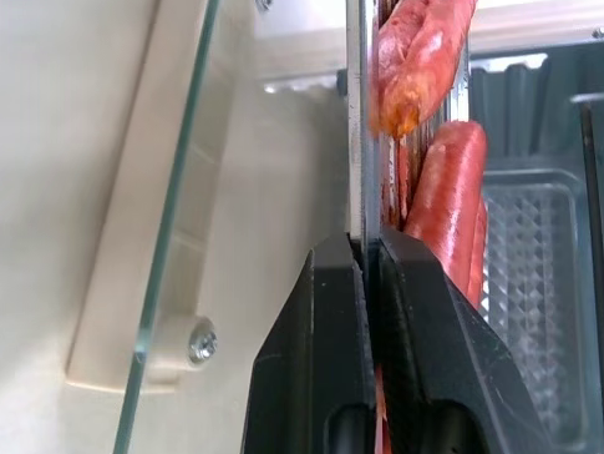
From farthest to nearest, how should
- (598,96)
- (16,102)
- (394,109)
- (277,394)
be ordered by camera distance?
1. (598,96)
2. (16,102)
3. (394,109)
4. (277,394)

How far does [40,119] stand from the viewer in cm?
14.1

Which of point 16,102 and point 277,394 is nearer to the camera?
point 277,394

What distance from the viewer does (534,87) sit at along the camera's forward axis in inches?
11.19

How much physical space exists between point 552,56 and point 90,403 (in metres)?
0.274

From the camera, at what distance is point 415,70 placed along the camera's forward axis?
90 millimetres

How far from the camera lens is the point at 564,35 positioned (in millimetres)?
253

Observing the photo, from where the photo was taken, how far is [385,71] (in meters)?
0.093

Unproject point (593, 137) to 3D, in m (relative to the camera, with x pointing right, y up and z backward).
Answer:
(0.184, 0.056, -0.298)

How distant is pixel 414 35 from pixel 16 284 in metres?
0.118

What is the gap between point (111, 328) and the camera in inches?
5.84

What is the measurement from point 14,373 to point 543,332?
32.2 cm

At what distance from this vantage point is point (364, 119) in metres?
0.086

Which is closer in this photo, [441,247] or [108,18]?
[441,247]

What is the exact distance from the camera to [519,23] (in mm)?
263

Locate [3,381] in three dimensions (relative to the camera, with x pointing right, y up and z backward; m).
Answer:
(-0.075, -0.039, -0.129)

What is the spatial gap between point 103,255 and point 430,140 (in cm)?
10.6

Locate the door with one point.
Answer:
[184,216]
